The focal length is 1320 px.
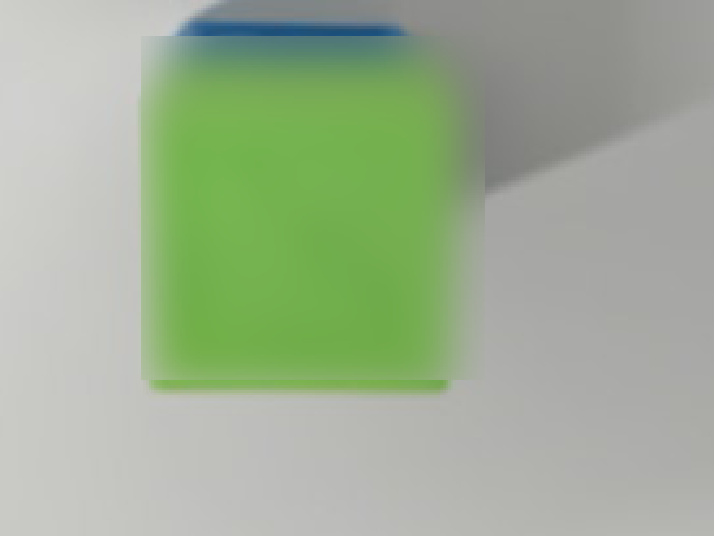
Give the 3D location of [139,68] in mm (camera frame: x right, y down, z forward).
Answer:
(-53, -49, 319)

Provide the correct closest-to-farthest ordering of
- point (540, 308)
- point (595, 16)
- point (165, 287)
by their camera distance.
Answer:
point (165, 287) → point (595, 16) → point (540, 308)

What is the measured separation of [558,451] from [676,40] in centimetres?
11.1

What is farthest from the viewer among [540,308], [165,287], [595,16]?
[540,308]

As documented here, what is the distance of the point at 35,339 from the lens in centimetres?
33.9

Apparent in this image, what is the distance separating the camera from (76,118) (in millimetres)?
322

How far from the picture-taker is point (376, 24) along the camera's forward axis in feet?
1.04

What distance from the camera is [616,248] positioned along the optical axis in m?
0.34

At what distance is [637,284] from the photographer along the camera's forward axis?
1.117 ft

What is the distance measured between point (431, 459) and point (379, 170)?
147mm

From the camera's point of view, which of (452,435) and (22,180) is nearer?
(22,180)

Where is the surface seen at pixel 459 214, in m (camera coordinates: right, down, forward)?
(0.026, -0.013, 0.333)

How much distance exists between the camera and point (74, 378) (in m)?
0.34

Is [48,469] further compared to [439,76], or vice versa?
[48,469]

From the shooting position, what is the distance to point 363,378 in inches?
9.19

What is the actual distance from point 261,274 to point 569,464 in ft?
0.51

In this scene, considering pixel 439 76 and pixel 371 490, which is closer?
pixel 439 76

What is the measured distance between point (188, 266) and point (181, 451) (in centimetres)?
13.4

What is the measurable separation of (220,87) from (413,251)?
0.04 meters

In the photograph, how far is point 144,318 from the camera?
1.110 ft

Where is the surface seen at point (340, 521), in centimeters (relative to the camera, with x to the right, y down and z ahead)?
(-0.5, 6.9, 35.8)

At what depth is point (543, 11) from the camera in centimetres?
31.9
